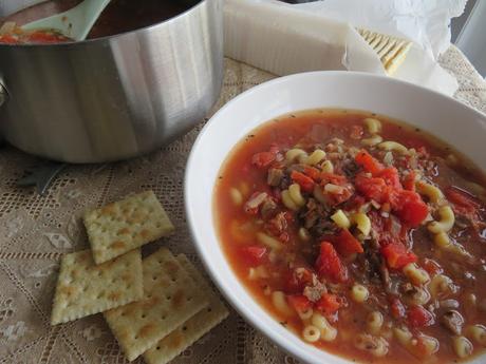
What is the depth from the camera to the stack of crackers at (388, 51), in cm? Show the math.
Edges: (360, 28), (391, 74)
Physical size across the line of sight ≈ 5.5 cm
Size in pixels = √((391 − 360)² + (74 − 28)²) = 55 px
Focal length ≈ 370 px
Depth = focal length × physical size / size in pixels = 370 × 5.5 / 55 = 37.0 cm
